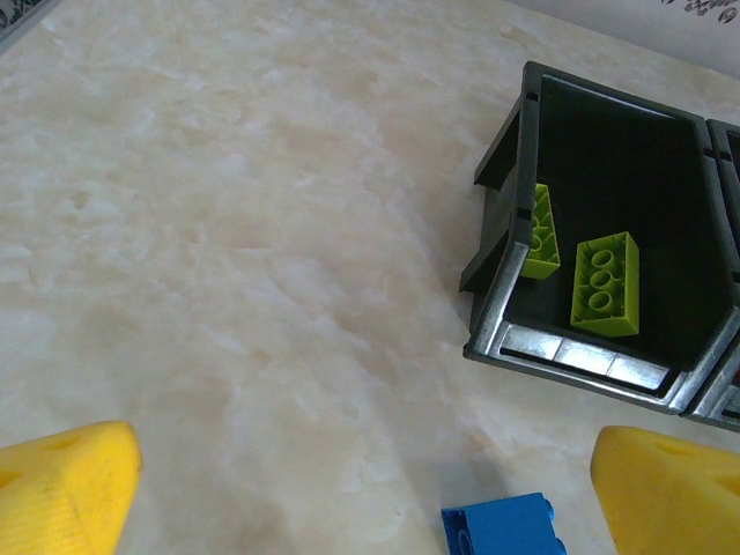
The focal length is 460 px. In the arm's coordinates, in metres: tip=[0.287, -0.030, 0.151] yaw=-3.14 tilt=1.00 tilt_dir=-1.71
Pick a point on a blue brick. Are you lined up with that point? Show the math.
Blue brick: pixel (500, 527)
Spot straight below the gripper: (300, 502)
Offset right in the picture: about 0.082 m
Offset up in the picture: about -0.010 m
Picture right, in the arm's axes = (cos(yaw), sin(yaw)) = (cos(-3.14), sin(-3.14)) = (-1.000, -0.002)
Picture up, in the arm's axes = (-sin(yaw), cos(yaw)) = (0.002, -1.000)
Move = offset right * picture right + offset up * picture up = 0.082 * (-1.000, -0.002) + (-0.010) * (0.002, -1.000) = (-0.082, 0.010) m
New position = tip + move = (0.287, -0.030) + (-0.082, 0.010) = (0.205, -0.020) m
Length of the move = sqrt((-0.082)^2 + 0.010^2) = 0.083 m
Lined up (within 0.02 m)? 0.083 >= 0.02, so no
